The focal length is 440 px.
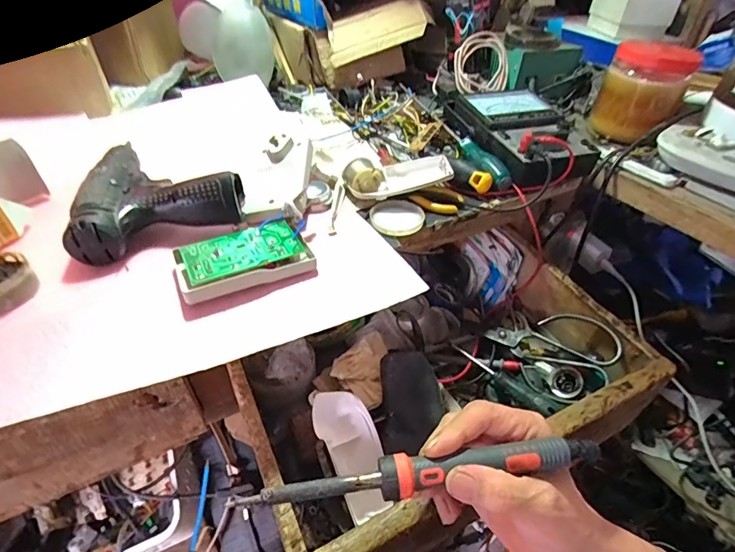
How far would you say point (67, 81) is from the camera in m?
0.562

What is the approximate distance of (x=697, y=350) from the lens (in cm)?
71.9

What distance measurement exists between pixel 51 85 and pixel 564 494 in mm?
708

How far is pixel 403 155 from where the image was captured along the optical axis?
54.0 cm

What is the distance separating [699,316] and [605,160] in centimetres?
41.1

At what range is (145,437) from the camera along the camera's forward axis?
451 millimetres

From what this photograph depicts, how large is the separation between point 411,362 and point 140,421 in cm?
27.6

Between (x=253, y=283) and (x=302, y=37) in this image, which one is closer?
(x=253, y=283)

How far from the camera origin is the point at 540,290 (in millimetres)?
550

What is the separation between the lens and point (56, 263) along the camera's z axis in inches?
15.40

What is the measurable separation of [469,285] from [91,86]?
0.569 metres

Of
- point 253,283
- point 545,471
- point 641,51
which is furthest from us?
point 641,51

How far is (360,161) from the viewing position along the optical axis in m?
0.478

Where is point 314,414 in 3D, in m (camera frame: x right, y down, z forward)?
(-0.049, 0.129, 0.406)

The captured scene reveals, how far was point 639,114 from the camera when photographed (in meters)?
0.538

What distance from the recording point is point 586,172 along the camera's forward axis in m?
0.555

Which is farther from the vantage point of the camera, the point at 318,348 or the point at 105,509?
the point at 105,509

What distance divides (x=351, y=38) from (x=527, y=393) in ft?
1.734

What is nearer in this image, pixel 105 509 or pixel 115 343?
pixel 115 343

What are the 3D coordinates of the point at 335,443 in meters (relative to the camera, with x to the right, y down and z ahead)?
(-0.030, 0.154, 0.402)

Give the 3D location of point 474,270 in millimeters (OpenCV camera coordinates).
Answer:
(147, -8, 600)

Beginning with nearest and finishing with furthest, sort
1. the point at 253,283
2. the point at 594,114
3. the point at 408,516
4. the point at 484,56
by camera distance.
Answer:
the point at 408,516 → the point at 253,283 → the point at 594,114 → the point at 484,56

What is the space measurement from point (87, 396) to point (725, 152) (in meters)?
0.641
